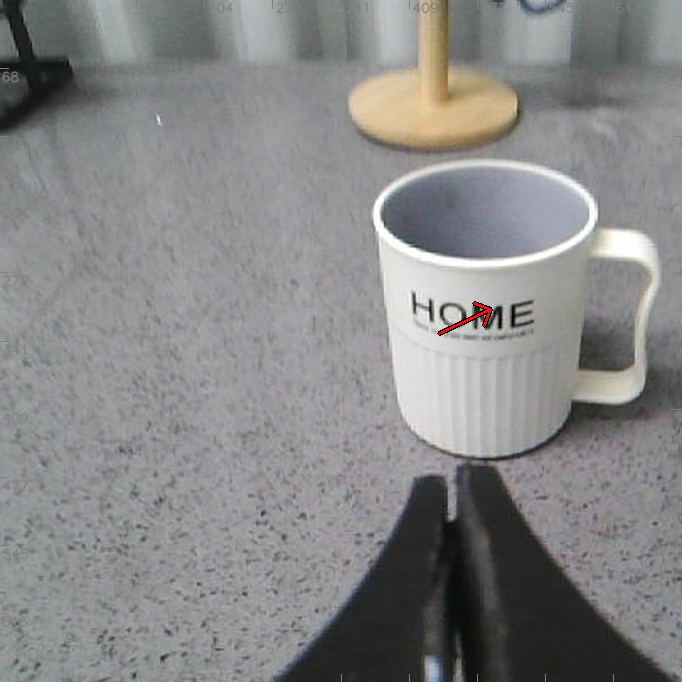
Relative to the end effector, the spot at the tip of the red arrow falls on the right.
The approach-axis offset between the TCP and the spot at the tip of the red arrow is 15.8 cm.
